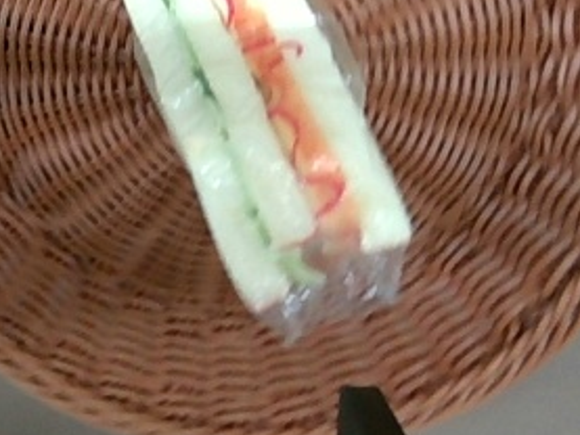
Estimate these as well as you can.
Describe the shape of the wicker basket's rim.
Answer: The basket's rim is curved and looks round or oval.
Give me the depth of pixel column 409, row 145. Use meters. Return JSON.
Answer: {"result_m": 0.323}
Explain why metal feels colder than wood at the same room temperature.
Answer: Metal conducts heat away from your skin faster than wood does.
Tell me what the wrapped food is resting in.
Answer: The wrapped sandwich is in a brown woven basket.
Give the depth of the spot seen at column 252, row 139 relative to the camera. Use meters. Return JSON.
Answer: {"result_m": 0.216}
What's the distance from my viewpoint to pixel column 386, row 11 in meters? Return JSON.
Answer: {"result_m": 0.303}
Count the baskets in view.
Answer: There is one basket.
